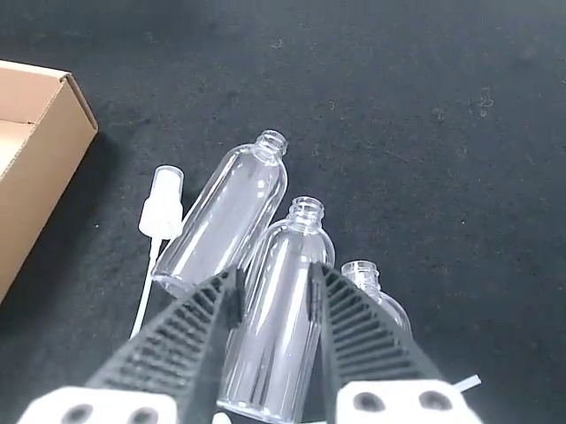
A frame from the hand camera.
Prompt: Depth check: is the spot at pixel (285,349) in front of the spot at pixel (330,312) from the camera's point of view? Reply YES or NO.
Response: NO.

Prompt: Depth to the spot at pixel (401,92), please.
Response: 26.5 cm.

Prompt: Which is nearer to us in this shot, the spot at pixel (440,163) or the spot at pixel (146,26)?
Response: The spot at pixel (440,163).

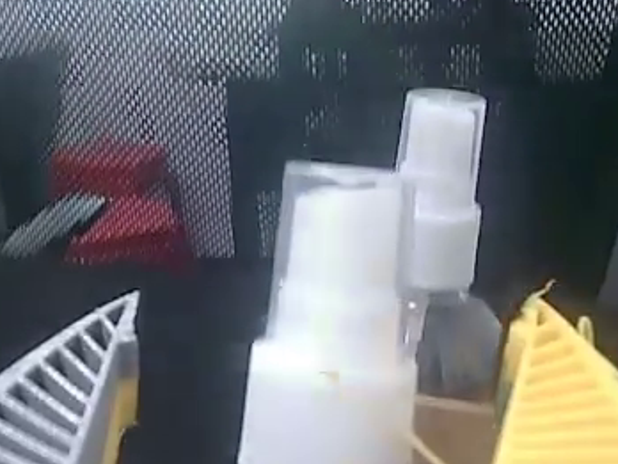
Prompt: Depth check: is the spot at pixel (446,64) in front of the spot at pixel (73,415) from the camera's point of view? Reply YES or NO.
Response: NO.

Prompt: Depth to the spot at pixel (112,212), please.
Response: 51.5 cm.

Prompt: Which is nearer to us in this shot, the spot at pixel (503,20) or the spot at pixel (100,169)?
Response: The spot at pixel (503,20).

